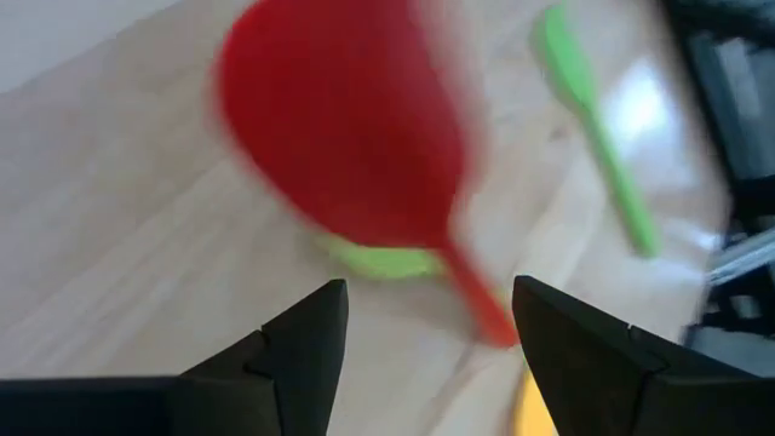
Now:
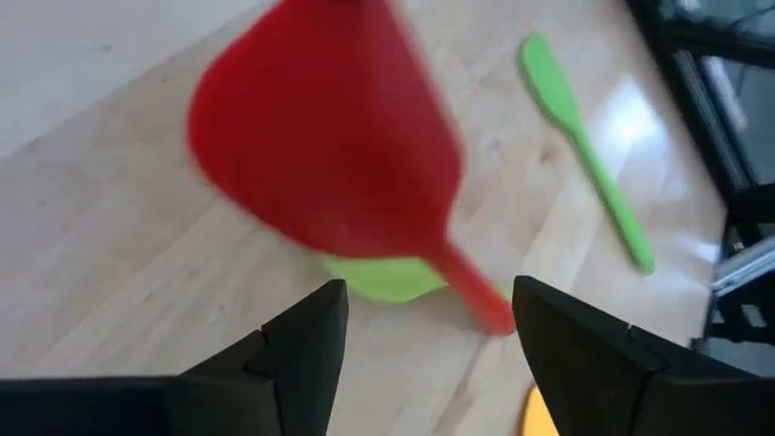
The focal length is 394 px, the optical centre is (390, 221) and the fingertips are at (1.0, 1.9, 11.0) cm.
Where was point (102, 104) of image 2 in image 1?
[107, 44]
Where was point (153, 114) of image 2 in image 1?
[159, 59]
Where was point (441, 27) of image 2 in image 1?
out of view
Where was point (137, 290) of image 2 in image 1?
[132, 251]
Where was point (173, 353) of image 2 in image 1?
[167, 320]
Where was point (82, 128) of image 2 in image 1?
[85, 70]
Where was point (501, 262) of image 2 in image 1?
[504, 240]
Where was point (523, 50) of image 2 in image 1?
[544, 25]
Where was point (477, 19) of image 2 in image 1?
out of view
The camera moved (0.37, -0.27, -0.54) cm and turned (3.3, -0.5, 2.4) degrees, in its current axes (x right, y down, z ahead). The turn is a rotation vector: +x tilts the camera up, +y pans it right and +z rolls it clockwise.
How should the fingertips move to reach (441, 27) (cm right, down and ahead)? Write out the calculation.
In image 1: out of view, so can't triangulate
Estimated depth ≈ 21.7 cm
Right of the camera = (x − centre x) × depth ÷ focal length = (441 − 390) × 21.7 ÷ 394 = 2.8 cm
Down from the camera = (y − centre y) × depth ÷ focal length = (27 − 221) × 21.7 ÷ 394 = -10.7 cm
From the fingertips = (right, down, depth) − fingertips = (2.8, -10.7, 21.7) − (1.0, 1.9, 11.0) = (1.8, -12.6, 10.7) cm
Between the fingers? no
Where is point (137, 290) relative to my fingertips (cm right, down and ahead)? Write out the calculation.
In image 1: (132, 251)
Lens distortion: small
Corrected for the turn = (132, 251) rotated by (-3.3, 0.5, -2.4) degrees = (137, 284)
Parallax in y = 284 − 290 = -6 px, too small to triangulate
Estimated depth ≈ 12.0 cm
Right of the camera = (x − centre x) × depth ÷ focal length = (137 − 390) × 12.0 ÷ 394 = -7.7 cm
Down from the camera = (y − centre y) × depth ÷ focal length = (290 − 221) × 12.0 ÷ 394 = 2.1 cm
From the fingertips = (right, down, depth) − fingertips = (-7.7, 2.1, 12.0) − (1.0, 1.9, 11.0) = (-8.7, 0.2, 1.0) cm
Between the fingers? no
